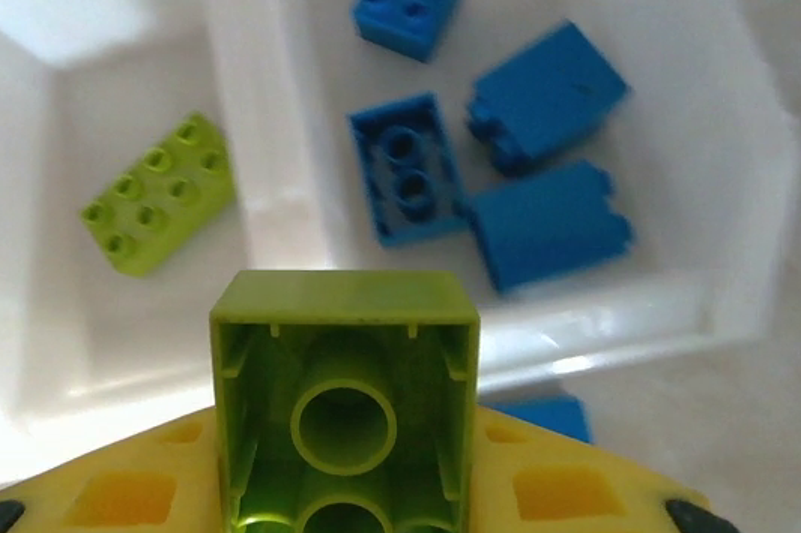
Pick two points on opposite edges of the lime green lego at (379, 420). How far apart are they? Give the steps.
True size: about 3.0 cm
Endpoints: (218, 420), (472, 420)
Apparent size = 472 - 218 = 254 px
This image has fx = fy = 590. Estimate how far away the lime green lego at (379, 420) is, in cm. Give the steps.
Depth = focal length * true size / apparent size = 590 * 3.0 / 254 = 7.0 cm
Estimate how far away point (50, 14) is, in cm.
23.1
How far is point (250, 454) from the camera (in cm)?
7.7
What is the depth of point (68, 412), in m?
0.19
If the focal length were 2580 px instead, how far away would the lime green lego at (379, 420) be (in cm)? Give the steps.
Depth = focal length * true size / apparent size = 2580 * 3.0 / 254 = 30.5 cm
